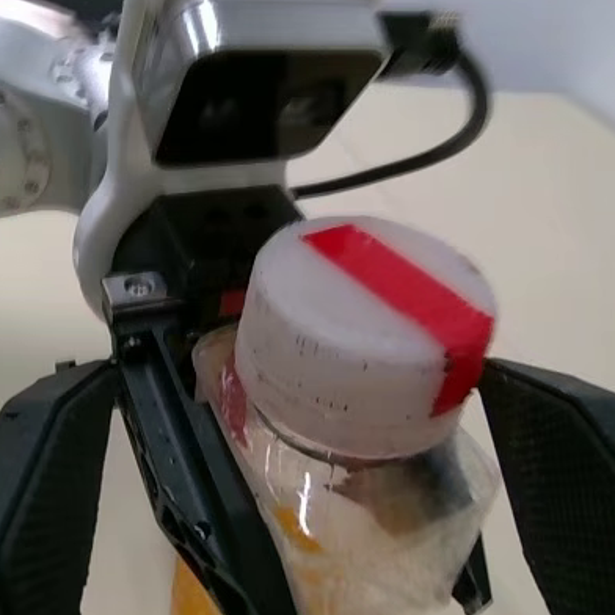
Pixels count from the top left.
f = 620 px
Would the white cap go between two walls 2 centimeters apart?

No

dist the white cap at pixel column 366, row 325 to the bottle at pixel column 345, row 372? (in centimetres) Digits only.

0.7

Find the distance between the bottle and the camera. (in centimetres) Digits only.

8.6

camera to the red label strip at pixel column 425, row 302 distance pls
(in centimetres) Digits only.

9.2

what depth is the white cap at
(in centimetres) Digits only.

8.7

